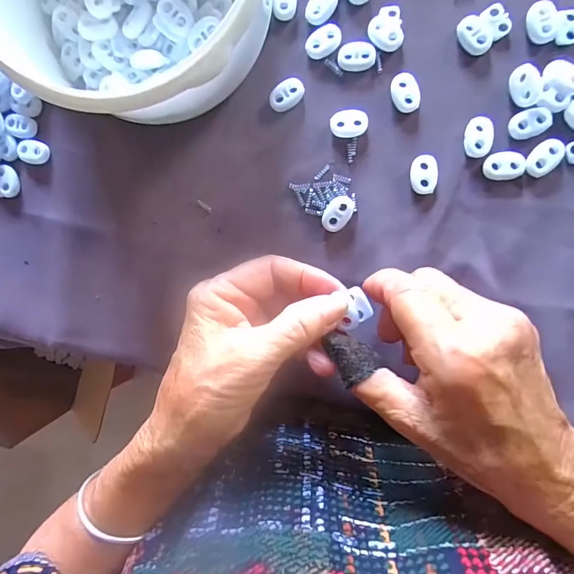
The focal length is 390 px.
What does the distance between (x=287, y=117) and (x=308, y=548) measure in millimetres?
237

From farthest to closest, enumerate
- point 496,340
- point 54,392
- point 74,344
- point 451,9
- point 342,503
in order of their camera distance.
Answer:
point 54,392 > point 74,344 > point 451,9 > point 342,503 > point 496,340

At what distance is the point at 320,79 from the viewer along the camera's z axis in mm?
243

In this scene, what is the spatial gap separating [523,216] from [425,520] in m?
0.177

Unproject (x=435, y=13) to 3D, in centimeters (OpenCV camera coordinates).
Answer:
(8.8, -16.1, 23.0)

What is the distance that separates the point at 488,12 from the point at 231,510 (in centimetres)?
31.0

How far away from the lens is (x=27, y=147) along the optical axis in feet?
0.866

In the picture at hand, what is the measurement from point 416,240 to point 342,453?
0.139 meters

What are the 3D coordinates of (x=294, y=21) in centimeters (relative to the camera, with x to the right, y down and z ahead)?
(0.5, -16.5, 24.3)

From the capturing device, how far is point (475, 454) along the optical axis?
6.50 inches

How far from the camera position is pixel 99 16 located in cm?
22.1

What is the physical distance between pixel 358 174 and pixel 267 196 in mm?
59

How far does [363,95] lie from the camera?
0.786 feet

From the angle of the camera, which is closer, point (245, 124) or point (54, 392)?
point (245, 124)

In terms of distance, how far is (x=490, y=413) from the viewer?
0.514 ft

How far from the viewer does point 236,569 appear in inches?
6.78

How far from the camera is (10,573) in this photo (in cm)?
21.8

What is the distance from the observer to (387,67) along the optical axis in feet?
0.773

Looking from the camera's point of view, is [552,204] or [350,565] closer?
[350,565]

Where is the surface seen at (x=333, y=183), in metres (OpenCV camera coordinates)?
(0.029, -0.065, 0.243)

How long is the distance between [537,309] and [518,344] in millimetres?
88

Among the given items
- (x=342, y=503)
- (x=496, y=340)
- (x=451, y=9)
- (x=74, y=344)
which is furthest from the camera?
(x=74, y=344)

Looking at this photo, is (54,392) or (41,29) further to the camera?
(54,392)
